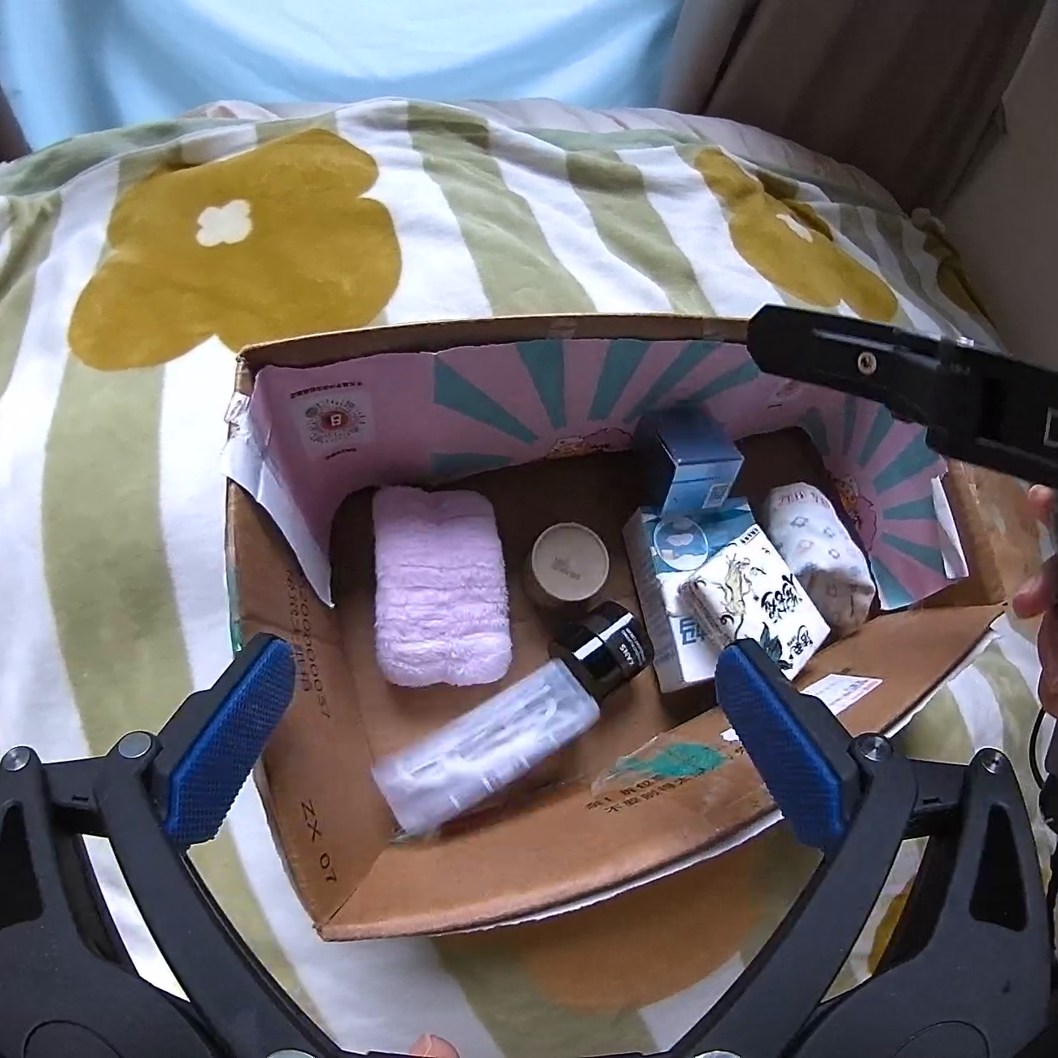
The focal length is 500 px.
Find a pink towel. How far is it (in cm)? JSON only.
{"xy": [440, 570], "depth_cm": 18.8}
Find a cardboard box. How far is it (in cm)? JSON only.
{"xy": [553, 842], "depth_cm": 12.3}
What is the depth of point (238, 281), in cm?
27.0
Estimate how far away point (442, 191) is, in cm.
33.3
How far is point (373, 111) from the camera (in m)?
0.35
